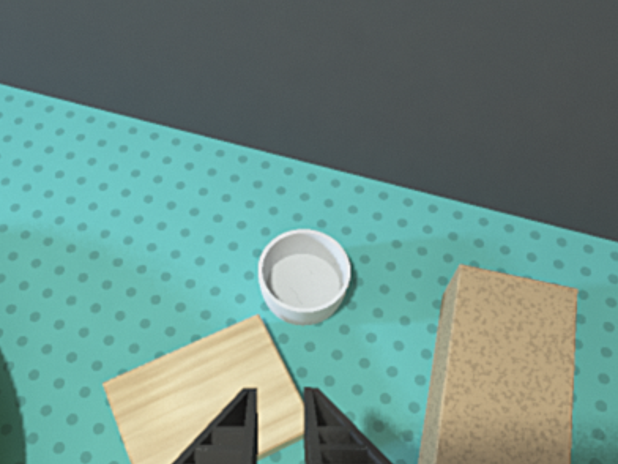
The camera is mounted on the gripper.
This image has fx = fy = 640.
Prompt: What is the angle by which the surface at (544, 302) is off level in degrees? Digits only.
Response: 0

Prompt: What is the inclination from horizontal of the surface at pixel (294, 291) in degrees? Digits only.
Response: 0

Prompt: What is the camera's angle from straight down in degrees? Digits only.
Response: 30

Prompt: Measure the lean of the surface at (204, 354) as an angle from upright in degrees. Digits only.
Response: 90

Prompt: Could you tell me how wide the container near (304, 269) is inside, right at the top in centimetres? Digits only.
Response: 4

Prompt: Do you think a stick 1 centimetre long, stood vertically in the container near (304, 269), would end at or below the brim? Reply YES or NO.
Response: YES.

